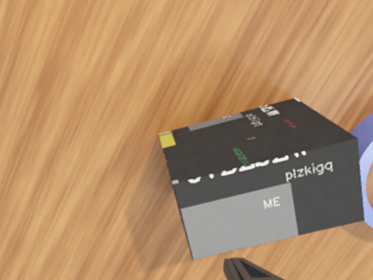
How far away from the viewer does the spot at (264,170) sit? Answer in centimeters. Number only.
23.4
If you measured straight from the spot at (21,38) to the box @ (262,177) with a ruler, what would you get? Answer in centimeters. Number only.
16.8
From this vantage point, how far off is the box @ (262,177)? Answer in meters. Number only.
0.235
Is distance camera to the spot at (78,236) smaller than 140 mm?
Nope.
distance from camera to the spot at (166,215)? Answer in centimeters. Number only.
32.8
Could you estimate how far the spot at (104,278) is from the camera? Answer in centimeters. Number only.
33.9
